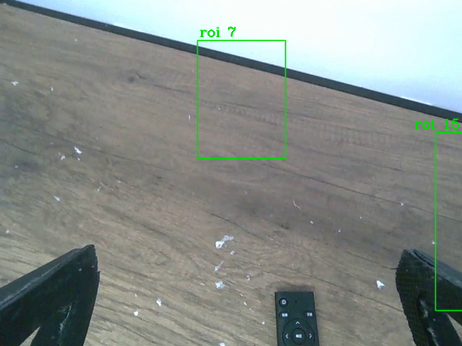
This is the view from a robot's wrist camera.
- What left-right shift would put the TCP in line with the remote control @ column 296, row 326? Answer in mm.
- Right by 43mm
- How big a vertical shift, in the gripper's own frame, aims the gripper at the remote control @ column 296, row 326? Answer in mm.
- Down by 195mm
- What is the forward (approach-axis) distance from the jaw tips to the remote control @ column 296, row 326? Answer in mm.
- 121mm
